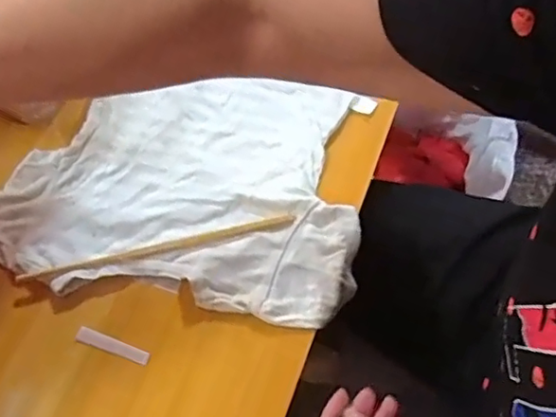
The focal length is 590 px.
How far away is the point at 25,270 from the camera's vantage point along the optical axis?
0.47 meters

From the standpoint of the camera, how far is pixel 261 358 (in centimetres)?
46.0

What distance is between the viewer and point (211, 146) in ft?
1.78

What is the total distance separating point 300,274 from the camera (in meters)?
0.48

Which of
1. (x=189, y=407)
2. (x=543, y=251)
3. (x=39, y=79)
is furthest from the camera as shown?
(x=189, y=407)

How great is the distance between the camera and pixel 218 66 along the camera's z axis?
332 mm

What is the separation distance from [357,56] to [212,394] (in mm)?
285

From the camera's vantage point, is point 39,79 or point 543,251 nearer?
point 543,251

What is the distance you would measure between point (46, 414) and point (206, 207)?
202 millimetres

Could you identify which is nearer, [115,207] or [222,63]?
[222,63]

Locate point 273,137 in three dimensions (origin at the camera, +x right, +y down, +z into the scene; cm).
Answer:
(-0.4, -6.5, 54.1)

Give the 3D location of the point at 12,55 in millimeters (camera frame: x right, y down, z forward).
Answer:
(-133, -77, 297)

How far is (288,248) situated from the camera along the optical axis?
0.49 metres

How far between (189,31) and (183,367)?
264 mm

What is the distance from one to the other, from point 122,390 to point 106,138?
23.0cm

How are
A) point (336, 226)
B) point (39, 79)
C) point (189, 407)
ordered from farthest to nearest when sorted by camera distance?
point (336, 226), point (189, 407), point (39, 79)

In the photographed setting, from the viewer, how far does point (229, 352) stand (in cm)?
46.0

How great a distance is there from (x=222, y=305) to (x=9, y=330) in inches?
6.55

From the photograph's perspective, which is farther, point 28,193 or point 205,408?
point 28,193

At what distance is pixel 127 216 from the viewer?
1.661 ft

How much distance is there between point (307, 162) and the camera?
0.53 metres

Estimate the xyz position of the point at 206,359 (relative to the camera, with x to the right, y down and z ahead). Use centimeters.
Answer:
(-5.6, 11.7, 45.8)

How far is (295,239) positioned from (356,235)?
52mm
